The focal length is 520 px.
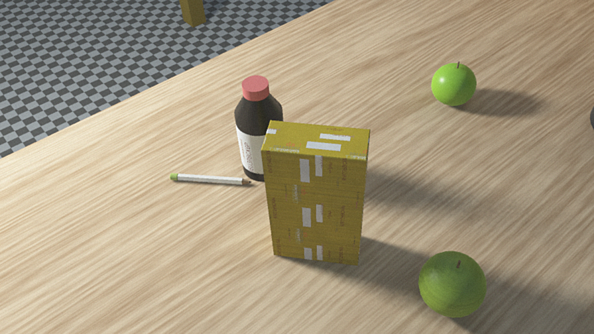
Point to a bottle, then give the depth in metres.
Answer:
[255,122], 0.582 metres

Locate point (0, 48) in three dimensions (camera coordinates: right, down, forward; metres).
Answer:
(-1.282, -0.512, 2.243)

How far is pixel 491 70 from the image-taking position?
2.592ft

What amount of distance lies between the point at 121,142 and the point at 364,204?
344 millimetres

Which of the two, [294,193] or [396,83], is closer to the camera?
[294,193]

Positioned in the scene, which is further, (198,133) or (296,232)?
(198,133)

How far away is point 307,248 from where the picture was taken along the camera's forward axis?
553 millimetres

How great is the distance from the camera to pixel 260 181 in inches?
25.57

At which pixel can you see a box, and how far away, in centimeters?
(315, 189), 48.1 centimeters

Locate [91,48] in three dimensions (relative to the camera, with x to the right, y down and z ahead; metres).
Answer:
(-0.882, -0.510, 2.219)

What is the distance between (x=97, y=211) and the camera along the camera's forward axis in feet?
2.059

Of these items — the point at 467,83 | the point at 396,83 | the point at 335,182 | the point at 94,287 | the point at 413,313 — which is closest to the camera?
the point at 335,182

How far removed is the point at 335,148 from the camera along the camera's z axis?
454mm

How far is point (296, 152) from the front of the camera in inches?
17.80

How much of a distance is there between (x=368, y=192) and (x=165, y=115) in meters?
0.317

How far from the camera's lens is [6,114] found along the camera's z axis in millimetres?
1932

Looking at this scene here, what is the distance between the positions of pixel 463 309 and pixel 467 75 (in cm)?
34.4

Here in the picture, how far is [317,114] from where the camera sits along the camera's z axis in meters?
0.735

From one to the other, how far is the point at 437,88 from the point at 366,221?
0.234 m

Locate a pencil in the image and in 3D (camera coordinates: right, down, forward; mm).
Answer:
(208, 179), at (-110, 15, 647)
